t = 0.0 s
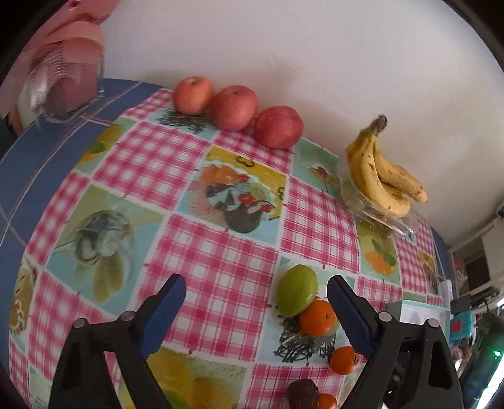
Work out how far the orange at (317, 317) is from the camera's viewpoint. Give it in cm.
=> 16.2 cm
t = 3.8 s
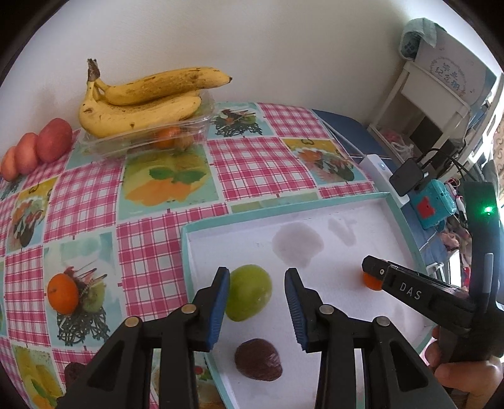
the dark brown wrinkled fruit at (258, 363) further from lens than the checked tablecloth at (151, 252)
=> No
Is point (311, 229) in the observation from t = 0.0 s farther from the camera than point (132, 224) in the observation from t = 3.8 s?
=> Yes
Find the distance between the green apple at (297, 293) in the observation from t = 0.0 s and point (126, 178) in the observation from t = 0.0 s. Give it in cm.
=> 22.3 cm
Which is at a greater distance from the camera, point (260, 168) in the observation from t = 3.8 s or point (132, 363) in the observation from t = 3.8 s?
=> Point (260, 168) in the observation from t = 3.8 s
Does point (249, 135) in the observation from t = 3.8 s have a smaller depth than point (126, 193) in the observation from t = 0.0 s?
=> No
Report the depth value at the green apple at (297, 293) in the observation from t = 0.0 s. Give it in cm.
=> 16.5 cm
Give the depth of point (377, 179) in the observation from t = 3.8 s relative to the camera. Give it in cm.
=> 29.2 cm
